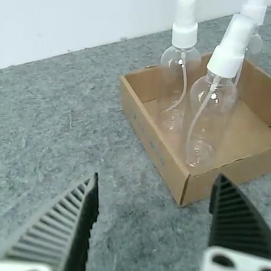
1. Tell me how far into the scene the box at [175, 171] sits, measured from the camera. A rough figure will do. Tell me briefly.
The depth is 10 inches.
2. Can you tell how far the surface at [81, 220] is from the camera? A rough figure will do. Tell me briefly.
Its depth is about 4 inches.
3. how much behind the surface at [267, 86] is the surface at [55, 30]
A rough figure will do. Tell me briefly.
I'd say 4 inches.
4. The surface at [218, 213] is how far from the camera? A rough figure will do. Tell me briefly.
That's 4 inches.
5. Is the camera closer to the surface at [84, 85] than to the surface at [164, 122]? Reply YES or NO.
NO
6. What depth does the camera see the surface at [40, 168] at? A rough figure will do. Tell me briefly.
It's about 12 inches away.
